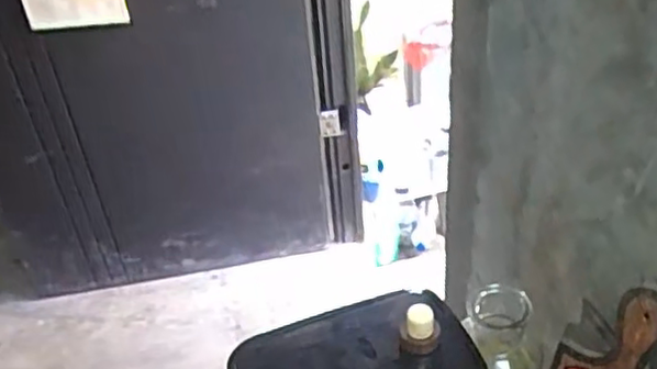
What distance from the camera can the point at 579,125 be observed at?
710 millimetres

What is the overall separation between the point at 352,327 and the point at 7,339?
1.660 metres

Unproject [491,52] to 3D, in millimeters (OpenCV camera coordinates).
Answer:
(206, -163, 899)

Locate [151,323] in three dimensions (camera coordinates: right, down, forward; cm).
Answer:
(-49.0, 39.9, 209.1)

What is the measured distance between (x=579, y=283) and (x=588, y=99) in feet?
0.693

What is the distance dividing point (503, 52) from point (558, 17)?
0.161 m

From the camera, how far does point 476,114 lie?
0.984 meters

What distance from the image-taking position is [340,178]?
2.253 m

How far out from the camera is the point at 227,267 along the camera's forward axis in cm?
228.5

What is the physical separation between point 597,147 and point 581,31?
0.110 meters

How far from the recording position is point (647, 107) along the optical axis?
0.598 meters

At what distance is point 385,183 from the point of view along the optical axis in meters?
2.730

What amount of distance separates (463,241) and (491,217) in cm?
7.4

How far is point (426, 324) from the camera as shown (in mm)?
578

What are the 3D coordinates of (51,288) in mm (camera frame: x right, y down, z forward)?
(-804, 317, 2240)

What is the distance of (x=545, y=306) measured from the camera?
840 mm

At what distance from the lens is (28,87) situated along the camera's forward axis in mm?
1938
